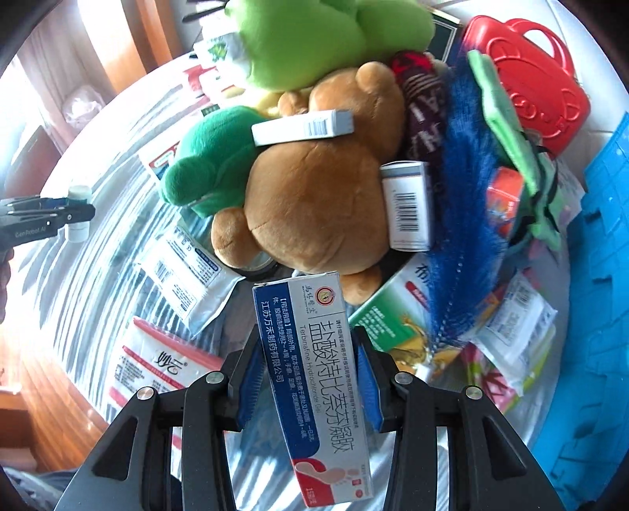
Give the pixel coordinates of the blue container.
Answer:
[602,275]

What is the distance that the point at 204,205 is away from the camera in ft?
0.702

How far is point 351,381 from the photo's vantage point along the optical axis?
0.325ft

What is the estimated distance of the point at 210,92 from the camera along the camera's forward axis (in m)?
0.314

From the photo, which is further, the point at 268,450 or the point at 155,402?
the point at 268,450

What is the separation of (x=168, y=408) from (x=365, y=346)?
8.2cm

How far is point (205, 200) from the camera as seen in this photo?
0.210m

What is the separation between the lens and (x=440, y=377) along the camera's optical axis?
192 millimetres

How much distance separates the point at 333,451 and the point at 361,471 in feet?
0.071

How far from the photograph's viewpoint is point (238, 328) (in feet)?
0.775

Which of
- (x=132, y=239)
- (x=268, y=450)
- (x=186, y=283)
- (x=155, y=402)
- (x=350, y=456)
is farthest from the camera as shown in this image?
(x=132, y=239)

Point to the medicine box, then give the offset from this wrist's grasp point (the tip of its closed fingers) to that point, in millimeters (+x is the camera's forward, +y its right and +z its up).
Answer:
(315, 389), offset (-32, 1, -18)

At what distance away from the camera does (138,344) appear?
0.177 metres

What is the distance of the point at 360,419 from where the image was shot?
9.5 centimetres

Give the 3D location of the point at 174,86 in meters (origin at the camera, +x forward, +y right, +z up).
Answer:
(0.433, -0.363, 0.482)

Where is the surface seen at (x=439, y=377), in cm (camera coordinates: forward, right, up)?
(19.2, 12.4, -10.6)

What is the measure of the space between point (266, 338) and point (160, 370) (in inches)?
5.67

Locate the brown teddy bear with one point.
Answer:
[315,208]

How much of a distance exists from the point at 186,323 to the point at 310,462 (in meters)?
0.194

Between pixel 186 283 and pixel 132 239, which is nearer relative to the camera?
pixel 186 283
